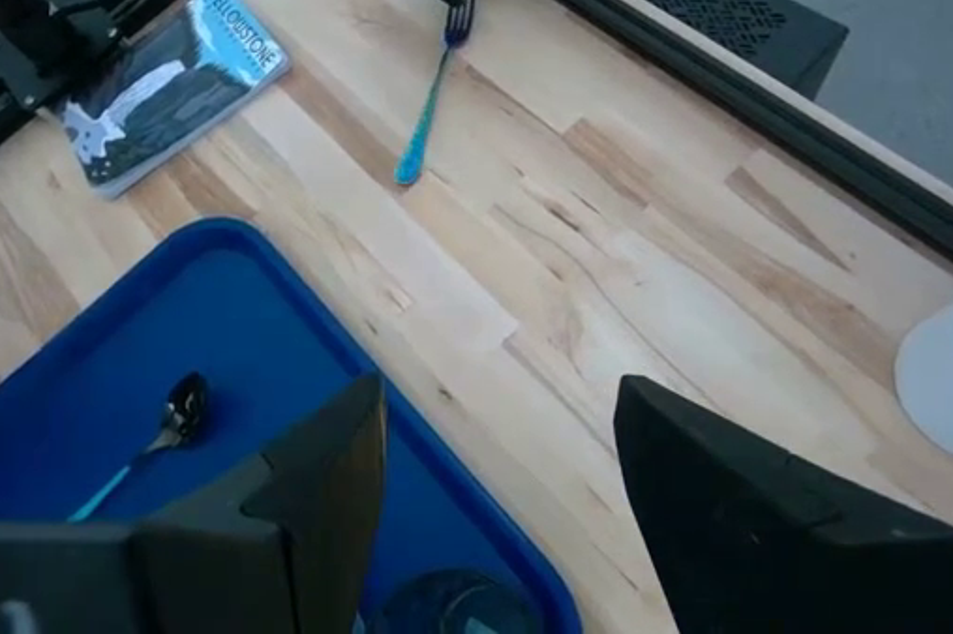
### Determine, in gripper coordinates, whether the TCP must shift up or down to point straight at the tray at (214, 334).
down

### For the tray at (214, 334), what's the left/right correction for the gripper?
left: 20.2 cm

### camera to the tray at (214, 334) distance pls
49.5 cm

